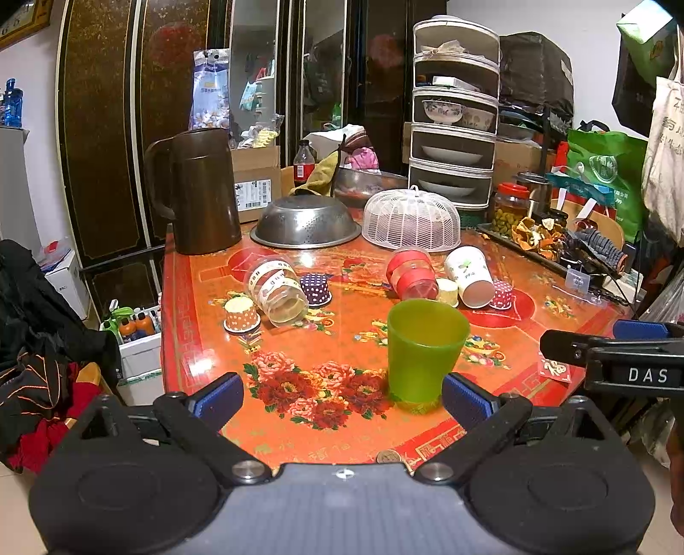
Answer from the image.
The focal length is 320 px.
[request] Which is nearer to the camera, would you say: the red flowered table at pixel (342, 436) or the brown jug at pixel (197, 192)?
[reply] The red flowered table.
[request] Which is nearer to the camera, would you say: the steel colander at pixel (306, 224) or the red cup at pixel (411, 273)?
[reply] The red cup.
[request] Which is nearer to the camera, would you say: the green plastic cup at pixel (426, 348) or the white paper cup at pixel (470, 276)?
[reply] The green plastic cup.
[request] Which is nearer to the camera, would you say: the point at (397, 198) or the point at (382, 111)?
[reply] The point at (397, 198).
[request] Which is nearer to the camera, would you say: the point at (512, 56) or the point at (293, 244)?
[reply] The point at (293, 244).
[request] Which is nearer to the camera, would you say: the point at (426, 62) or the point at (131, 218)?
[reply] The point at (426, 62).
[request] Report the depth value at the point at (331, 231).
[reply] 66.2 centimetres.
